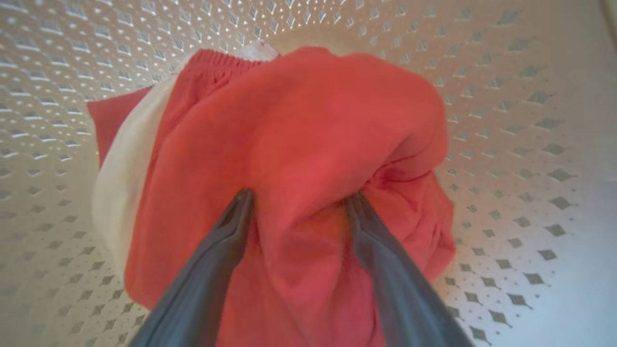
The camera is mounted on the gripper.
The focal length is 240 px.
Operator: For this image, determine the depth of the basket near (505, 120).
Robot: about 4 in
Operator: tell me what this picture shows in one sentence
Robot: two dark gripper fingers are at a bunched-up red and white piece of fabric inside a pale basket with lots of small holes.
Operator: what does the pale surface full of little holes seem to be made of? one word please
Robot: plastic
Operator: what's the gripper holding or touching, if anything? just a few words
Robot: some red fabric
Operator: Say the depth of pixel (50, 228).
Robot: about 6 in
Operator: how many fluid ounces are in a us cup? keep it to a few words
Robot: 8 fluid ounces
